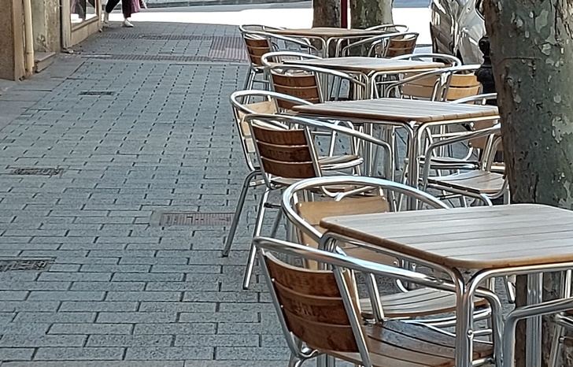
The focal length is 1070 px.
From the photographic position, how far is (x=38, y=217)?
6.58 metres

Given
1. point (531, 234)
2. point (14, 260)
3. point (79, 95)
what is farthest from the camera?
point (79, 95)

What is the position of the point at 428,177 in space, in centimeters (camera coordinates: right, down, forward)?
(70, -3, 525)

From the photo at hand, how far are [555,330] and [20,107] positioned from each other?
28.3ft

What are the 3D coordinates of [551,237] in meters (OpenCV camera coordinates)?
(0.68, 0.14, 2.73)

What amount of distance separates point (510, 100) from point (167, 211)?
3.90m

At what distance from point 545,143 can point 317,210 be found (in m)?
0.98

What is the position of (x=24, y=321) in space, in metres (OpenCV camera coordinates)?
(-1.17, 0.62, 4.76)

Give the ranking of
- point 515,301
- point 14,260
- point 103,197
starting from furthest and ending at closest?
point 103,197, point 14,260, point 515,301

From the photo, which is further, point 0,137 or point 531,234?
point 0,137

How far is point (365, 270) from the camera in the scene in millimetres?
2545

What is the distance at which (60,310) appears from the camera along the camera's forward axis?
4914 mm

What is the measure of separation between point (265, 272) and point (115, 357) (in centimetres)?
180

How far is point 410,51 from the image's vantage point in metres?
9.63

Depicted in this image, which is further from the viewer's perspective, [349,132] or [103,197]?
[103,197]

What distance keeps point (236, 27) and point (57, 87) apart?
9238 mm

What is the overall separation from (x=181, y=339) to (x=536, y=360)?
6.63ft

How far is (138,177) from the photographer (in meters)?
7.84

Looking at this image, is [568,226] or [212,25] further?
[212,25]

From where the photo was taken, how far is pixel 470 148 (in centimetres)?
654

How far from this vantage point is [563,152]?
10.6 feet

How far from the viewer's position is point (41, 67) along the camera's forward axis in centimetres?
1401

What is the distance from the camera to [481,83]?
7109 millimetres
